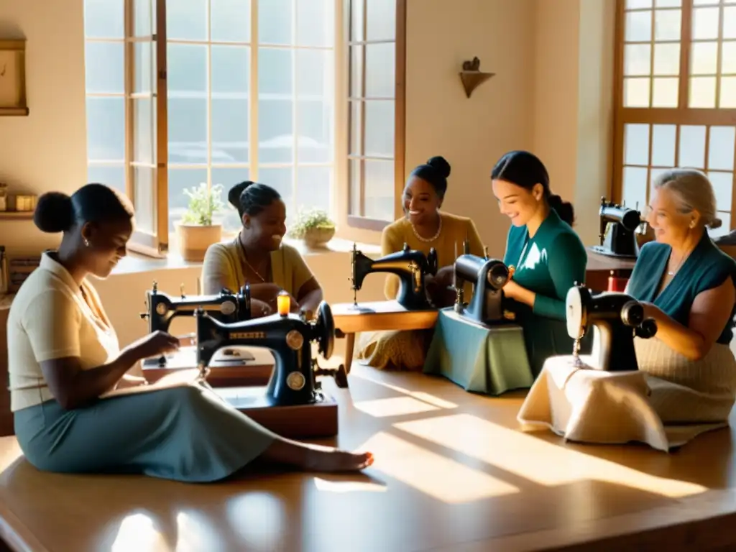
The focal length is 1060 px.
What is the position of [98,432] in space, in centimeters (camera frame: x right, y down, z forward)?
(-71, 41, 279)

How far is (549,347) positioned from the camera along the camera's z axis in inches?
150

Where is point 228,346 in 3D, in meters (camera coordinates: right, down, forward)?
(-0.40, 0.20, 3.06)

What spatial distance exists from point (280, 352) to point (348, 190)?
4.12 metres

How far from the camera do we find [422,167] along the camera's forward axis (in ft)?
14.7

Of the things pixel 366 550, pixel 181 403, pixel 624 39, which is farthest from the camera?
pixel 624 39

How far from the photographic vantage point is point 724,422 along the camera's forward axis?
3.29 metres

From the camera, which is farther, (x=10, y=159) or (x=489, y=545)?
(x=10, y=159)

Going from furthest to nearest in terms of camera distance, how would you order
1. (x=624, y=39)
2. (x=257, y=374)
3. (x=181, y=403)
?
(x=624, y=39), (x=257, y=374), (x=181, y=403)

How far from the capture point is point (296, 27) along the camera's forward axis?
700 cm

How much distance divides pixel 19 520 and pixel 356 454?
0.87 m

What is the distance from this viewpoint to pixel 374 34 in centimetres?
679

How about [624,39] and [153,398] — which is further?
[624,39]

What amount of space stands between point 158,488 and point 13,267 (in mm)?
3303

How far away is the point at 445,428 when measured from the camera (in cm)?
321

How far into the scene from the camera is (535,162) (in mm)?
3867

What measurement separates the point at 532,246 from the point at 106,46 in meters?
3.47

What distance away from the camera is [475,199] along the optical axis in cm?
701

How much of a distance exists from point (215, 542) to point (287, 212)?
15.7 ft

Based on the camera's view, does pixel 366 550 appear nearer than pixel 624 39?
Yes

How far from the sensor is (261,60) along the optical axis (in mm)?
6891

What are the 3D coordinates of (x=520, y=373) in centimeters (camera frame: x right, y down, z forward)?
(53, 34, 371)

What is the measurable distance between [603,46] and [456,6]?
0.97 m
